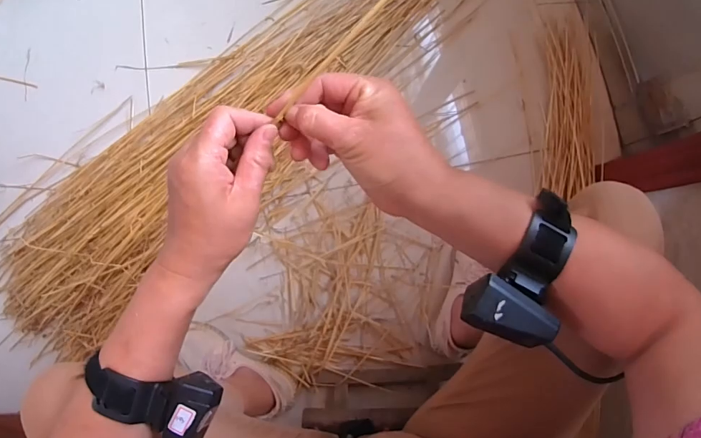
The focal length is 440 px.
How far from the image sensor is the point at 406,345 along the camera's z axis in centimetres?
74.0

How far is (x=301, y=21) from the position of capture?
28.89 inches

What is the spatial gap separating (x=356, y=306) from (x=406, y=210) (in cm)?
44.7

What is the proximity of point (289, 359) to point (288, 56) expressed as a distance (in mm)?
512

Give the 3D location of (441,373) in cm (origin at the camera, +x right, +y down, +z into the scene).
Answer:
(15.9, 25.6, 69.7)

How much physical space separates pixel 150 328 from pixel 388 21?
2.135 feet

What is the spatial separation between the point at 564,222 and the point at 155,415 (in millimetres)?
312

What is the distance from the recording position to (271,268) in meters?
0.724

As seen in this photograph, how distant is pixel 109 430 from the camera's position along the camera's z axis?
253 mm

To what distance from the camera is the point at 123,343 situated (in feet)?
0.871

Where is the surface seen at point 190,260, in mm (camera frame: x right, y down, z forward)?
(-105, 29, 279)

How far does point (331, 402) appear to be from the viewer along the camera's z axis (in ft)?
2.275

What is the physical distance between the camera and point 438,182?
279 millimetres

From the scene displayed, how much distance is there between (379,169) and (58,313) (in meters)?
0.686

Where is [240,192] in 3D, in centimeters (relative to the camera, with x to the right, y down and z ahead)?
(-7.2, -1.8, 28.3)

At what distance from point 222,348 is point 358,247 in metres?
0.275

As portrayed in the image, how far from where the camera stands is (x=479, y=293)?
0.281 m

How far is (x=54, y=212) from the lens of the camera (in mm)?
679
